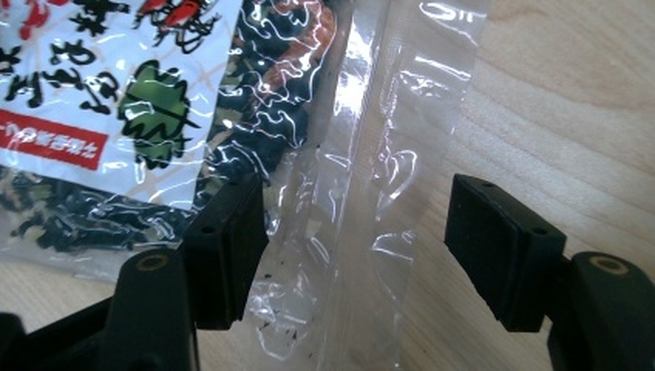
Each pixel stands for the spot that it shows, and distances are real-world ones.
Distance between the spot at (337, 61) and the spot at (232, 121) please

4.5 centimetres

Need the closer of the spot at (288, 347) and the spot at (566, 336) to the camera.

The spot at (566, 336)

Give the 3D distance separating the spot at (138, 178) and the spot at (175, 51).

4.5 centimetres

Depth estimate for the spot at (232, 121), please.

11.3 centimetres

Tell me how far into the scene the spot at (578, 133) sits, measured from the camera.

11.5 centimetres

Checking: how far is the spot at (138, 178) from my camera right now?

11.2 centimetres

